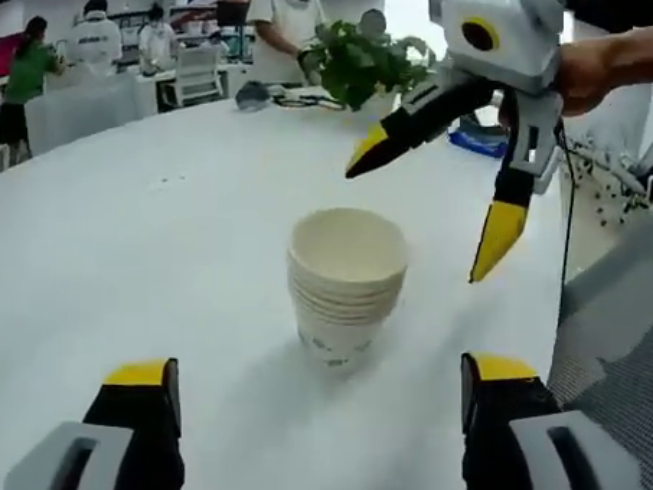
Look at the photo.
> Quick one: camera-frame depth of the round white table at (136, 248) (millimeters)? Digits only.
335
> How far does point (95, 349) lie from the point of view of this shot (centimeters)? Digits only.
21.4
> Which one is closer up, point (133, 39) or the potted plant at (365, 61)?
potted plant at (365, 61)
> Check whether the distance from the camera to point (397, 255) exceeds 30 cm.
nope
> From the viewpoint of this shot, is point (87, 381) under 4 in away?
nope
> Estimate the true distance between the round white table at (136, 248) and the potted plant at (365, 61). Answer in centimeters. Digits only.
66.3
